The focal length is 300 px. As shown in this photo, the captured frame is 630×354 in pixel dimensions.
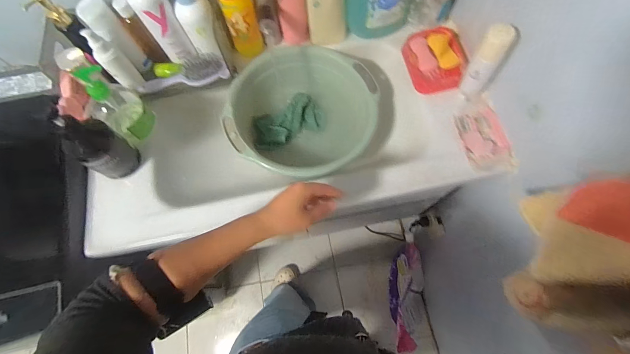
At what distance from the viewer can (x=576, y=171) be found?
0.42m

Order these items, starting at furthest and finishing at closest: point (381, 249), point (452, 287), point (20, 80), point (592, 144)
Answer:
point (381, 249) > point (452, 287) > point (20, 80) > point (592, 144)

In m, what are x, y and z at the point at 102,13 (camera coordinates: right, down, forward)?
(-0.371, -0.285, 0.527)

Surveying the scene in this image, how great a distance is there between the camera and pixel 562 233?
33.2 cm

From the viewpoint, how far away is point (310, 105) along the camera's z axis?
0.68m

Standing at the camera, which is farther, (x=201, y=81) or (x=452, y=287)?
(x=452, y=287)

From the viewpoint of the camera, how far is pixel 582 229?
31.4 centimetres

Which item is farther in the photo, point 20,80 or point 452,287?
point 452,287

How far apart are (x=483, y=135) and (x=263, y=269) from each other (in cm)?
100.8

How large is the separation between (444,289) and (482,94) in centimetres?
73.0

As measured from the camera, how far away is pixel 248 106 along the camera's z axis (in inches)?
25.89

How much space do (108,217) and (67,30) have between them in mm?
345

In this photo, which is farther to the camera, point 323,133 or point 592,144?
point 323,133

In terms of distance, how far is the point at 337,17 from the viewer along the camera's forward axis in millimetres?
598

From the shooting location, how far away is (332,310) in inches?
47.93

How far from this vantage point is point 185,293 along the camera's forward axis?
0.35m

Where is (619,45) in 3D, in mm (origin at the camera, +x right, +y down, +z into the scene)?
(369, -159, 358)

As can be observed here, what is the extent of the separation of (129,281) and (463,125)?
58.9cm

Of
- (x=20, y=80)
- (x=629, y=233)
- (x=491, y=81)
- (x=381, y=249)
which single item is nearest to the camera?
(x=629, y=233)

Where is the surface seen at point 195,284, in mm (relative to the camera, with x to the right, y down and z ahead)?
(-140, 125, 350)

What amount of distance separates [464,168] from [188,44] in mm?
596

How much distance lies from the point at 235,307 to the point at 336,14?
3.699 ft

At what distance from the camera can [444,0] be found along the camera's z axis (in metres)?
0.59
